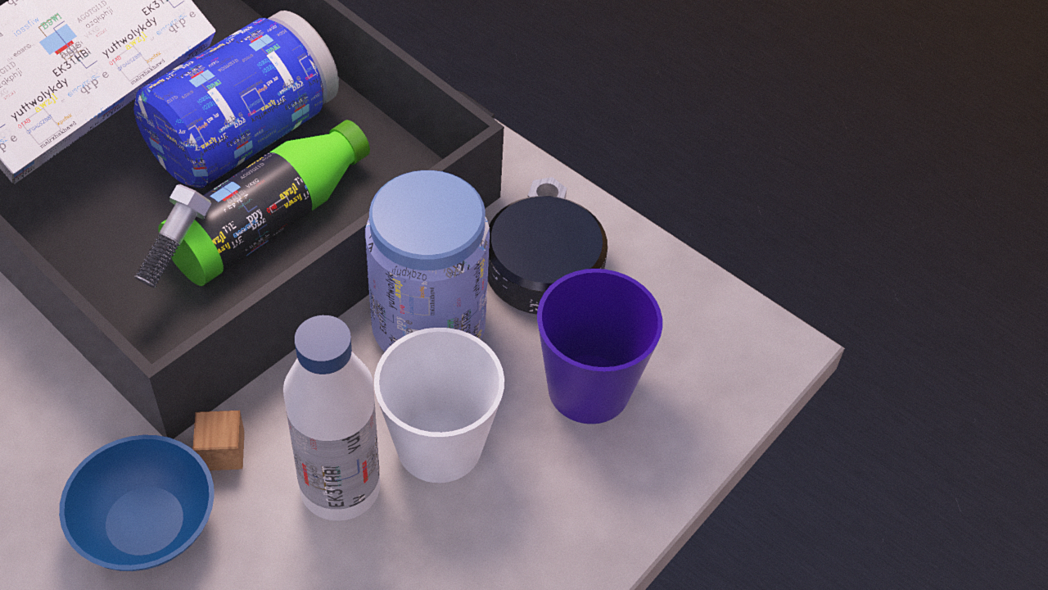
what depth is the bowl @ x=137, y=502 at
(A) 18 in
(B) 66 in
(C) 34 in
(C) 34 in
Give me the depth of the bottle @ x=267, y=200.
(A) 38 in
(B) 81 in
(A) 38 in
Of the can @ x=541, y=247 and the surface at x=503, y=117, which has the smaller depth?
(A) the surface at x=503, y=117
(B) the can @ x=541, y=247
(B) the can @ x=541, y=247
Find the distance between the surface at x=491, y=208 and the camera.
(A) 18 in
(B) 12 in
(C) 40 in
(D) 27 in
(C) 40 in
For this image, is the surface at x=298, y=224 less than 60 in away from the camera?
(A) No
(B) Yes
(B) Yes
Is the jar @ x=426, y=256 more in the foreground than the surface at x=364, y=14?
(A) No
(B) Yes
(B) Yes
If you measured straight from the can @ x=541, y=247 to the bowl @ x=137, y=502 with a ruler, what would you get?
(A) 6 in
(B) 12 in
(B) 12 in
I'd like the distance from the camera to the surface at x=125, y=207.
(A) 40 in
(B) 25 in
(A) 40 in
